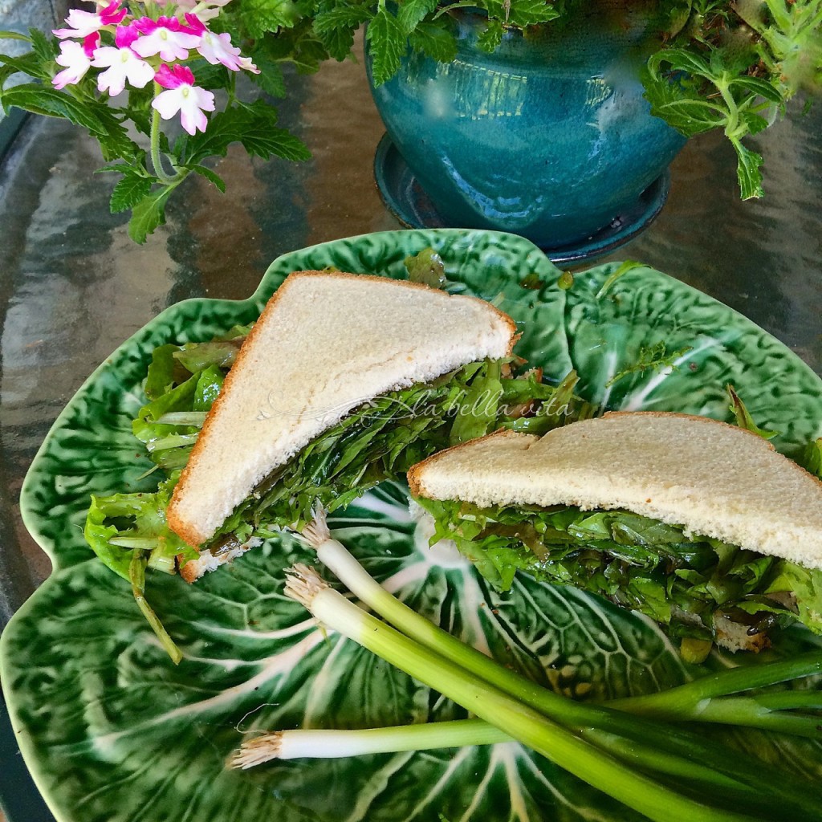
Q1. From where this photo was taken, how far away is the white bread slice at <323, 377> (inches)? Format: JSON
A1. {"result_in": 16}

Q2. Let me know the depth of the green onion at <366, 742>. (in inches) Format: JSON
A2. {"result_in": 14}

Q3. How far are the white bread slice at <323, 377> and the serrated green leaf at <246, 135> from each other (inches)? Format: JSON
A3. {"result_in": 4}

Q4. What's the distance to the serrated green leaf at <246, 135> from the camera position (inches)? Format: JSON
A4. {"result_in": 17}

